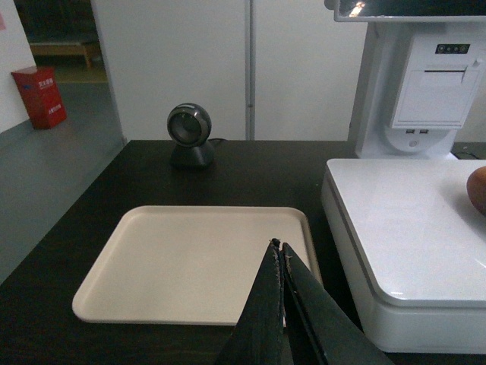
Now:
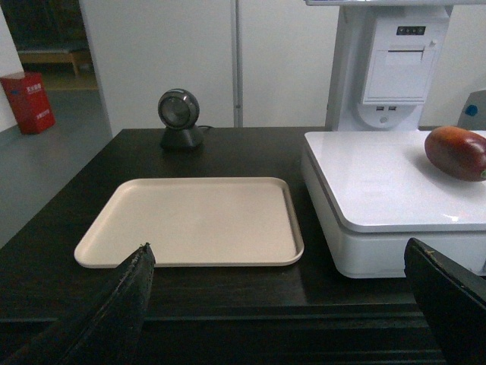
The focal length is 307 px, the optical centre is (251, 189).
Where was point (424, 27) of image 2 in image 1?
[468, 45]
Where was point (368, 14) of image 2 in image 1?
[403, 29]
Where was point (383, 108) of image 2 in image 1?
[413, 131]
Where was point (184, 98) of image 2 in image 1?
[195, 114]
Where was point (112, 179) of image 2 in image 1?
[117, 203]
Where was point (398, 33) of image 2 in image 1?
[437, 51]
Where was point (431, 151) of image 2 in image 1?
[476, 196]
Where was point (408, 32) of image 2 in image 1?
[449, 50]
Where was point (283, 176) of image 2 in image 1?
[301, 203]
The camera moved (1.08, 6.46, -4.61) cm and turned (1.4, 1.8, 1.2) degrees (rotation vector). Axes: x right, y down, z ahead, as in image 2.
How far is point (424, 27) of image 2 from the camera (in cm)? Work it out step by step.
Match in image 1: (468, 45)
Lens distortion: small
Without the rotation = (468, 45) rotated by (-1.4, -1.8, -1.2) degrees = (449, 53)
Parallax in y = 53 - 27 = 26 px
Pixels from centre = 53 - 189 = -136 px
Depth = (focal length · move down - pixels from centre · move ahead) / parallax = (307 · 6.46 - (-136) · (-4.61)) / 26 = (1983.22 - 626.96) / 26 = 1356.26 / 26 = 52.2 cm
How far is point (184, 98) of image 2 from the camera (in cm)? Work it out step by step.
Match in image 1: (195, 114)
Lens distortion: small
Without the rotation = (195, 114) rotated by (-1.4, -1.8, -1.2) degrees = (184, 123)
Parallax in y = 123 - 98 = 25 px
Pixels from centre = 123 - 189 = -66 px
Depth = (focal length · move down - pixels from centre · move ahead) / parallax = (307 · 6.46 - (-66) · (-4.61)) / 25 = (1983.22 - 304.26) / 25 = 1678.96 / 25 = 67.2 cm
